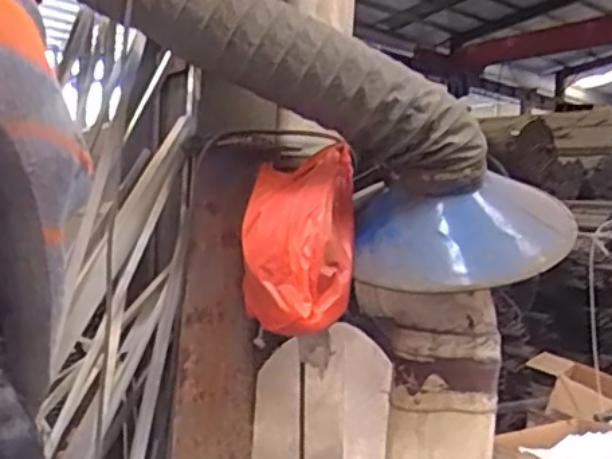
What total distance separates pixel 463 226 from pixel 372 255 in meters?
0.180

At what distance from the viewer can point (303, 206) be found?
1.261 metres

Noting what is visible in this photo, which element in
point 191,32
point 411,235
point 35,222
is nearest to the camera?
point 35,222

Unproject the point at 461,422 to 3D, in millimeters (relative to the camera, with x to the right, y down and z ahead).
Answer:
(277, 344, 1333)

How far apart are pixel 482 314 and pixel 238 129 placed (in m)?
0.553

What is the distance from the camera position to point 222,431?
1389 millimetres

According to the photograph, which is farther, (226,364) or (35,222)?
(226,364)

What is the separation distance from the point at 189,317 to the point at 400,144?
487mm

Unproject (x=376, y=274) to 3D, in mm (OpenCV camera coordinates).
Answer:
(120, 77, 1275)

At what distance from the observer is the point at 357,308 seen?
1.449 m

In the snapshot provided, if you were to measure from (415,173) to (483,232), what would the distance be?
0.538 feet

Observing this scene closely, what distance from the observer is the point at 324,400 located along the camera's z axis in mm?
2543

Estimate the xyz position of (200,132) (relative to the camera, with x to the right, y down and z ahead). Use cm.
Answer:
(-18.8, -17.3, 133.5)

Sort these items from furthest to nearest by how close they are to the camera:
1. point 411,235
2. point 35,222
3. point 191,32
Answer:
point 411,235
point 191,32
point 35,222

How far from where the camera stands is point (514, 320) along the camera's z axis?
2.751 meters

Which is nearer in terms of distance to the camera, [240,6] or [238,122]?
[240,6]

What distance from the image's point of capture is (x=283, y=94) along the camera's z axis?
1.226m

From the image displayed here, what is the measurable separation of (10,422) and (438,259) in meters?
1.097

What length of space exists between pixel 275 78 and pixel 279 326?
1.385 ft

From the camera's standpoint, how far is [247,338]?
1424 millimetres

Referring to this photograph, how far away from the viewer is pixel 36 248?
256mm

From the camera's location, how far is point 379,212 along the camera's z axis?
1387mm

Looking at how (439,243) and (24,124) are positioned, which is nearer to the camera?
(24,124)
